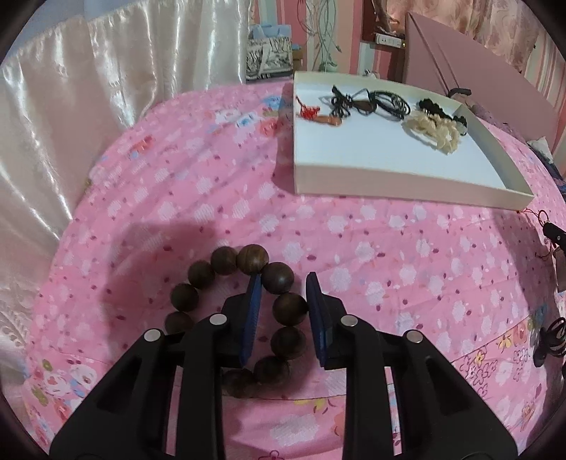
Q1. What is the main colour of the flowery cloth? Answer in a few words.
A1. Pink

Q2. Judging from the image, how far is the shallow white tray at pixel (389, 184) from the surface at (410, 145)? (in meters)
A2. 0.112 m.

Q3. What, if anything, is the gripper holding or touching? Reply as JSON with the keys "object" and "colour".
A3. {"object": "string of beads", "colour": "dark brown"}

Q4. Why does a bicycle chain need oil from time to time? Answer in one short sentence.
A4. Oil reduces friction and helps to prevent rust.

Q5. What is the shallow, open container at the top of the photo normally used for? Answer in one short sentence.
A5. It is normally used for holding small items and keeping them together.

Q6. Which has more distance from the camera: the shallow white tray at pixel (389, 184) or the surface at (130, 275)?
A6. The shallow white tray at pixel (389, 184).

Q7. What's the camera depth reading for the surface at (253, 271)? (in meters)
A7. 0.125 m.

